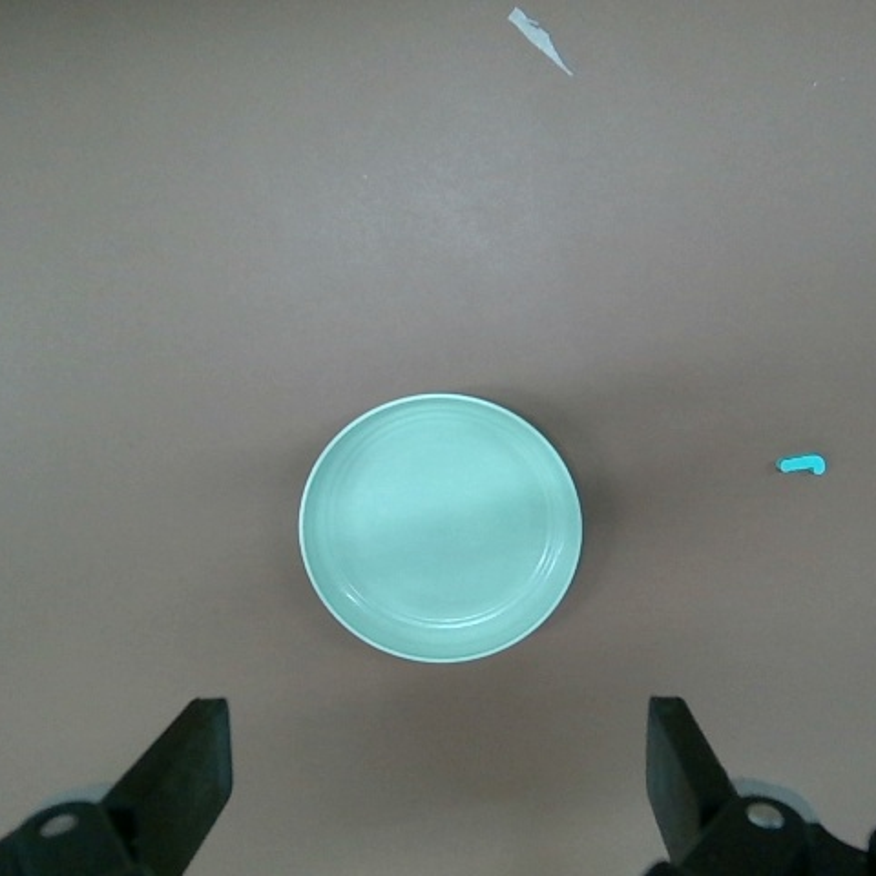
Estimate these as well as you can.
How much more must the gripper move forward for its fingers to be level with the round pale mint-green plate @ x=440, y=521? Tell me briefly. Roughly 0.352 m ahead of the tips.
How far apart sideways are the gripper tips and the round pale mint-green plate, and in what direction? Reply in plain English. For the round pale mint-green plate: 0.023 m to the left.
